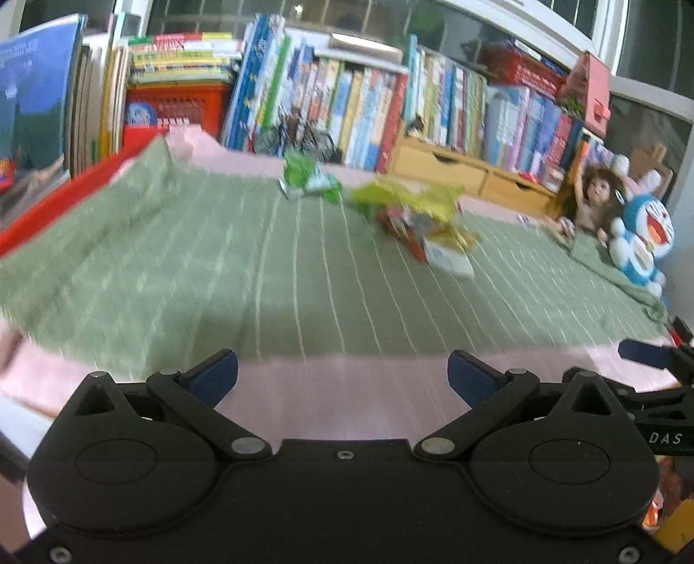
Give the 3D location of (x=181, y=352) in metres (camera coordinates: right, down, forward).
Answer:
(-0.106, 0.051, 0.187)

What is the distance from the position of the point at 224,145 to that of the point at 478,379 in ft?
2.113

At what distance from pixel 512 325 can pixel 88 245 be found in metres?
0.422

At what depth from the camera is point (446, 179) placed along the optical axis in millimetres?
707

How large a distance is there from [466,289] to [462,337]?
3.54 inches

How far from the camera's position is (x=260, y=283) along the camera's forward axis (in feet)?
0.883

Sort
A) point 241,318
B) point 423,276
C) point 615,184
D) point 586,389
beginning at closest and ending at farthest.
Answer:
point 586,389, point 241,318, point 423,276, point 615,184

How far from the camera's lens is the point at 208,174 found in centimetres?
43.8

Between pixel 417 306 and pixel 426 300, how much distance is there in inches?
0.62

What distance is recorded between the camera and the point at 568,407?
62 mm

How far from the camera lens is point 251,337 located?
218mm

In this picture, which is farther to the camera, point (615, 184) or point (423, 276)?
point (615, 184)

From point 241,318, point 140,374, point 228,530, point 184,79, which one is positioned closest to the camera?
point 228,530

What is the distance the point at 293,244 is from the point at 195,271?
4.41 inches

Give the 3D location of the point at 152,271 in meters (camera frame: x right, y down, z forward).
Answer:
(-0.161, -0.001, 0.238)

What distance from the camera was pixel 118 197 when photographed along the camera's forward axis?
284 mm

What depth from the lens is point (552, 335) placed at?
306 mm

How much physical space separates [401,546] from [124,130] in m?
0.722

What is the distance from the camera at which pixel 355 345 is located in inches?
9.37

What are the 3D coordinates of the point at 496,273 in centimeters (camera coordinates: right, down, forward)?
(20.3, -0.1, 39.9)

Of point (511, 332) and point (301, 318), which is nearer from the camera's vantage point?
point (301, 318)

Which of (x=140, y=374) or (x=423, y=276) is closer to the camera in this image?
(x=140, y=374)

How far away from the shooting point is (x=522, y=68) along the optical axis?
24.00 inches
